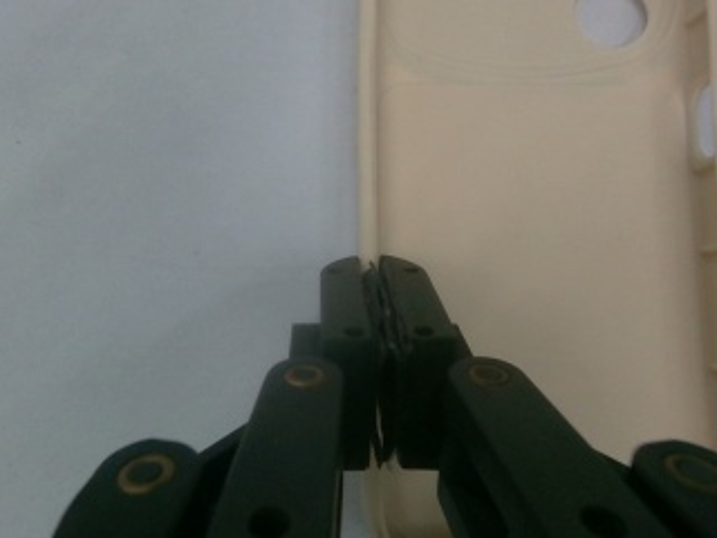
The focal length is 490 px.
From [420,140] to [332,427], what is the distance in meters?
0.08

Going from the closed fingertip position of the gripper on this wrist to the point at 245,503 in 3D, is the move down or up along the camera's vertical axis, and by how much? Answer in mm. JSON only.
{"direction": "down", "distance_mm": 17}

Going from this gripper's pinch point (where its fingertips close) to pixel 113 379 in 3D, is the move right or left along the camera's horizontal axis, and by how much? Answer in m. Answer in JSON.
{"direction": "left", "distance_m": 0.062}

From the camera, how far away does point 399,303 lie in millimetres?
87

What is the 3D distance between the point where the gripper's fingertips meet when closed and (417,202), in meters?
0.03

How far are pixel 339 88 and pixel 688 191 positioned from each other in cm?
8.6

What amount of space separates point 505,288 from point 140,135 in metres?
0.10

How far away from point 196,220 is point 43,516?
0.08 m

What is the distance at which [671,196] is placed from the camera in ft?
0.40

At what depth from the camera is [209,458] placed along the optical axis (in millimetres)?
62

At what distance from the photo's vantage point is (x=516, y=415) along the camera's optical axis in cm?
6.4

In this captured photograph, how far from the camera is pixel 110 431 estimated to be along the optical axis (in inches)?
4.53

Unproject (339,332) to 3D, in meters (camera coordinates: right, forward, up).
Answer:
(-0.003, 0.079, -0.010)

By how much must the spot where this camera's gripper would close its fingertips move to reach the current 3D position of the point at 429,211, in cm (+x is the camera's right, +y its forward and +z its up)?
(1.5, 0.4, 2.1)

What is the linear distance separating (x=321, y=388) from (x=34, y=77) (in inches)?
4.53

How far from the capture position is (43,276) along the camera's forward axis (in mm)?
116

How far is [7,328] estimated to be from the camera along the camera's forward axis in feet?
0.38

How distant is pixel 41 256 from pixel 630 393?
149 mm

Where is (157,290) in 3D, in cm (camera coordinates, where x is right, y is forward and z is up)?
(-5.0, 11.8, -0.5)

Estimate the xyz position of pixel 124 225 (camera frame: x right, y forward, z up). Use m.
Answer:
(-0.059, 0.119, 0.011)

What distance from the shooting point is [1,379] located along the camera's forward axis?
11.3cm

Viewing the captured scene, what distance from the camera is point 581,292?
0.394 feet
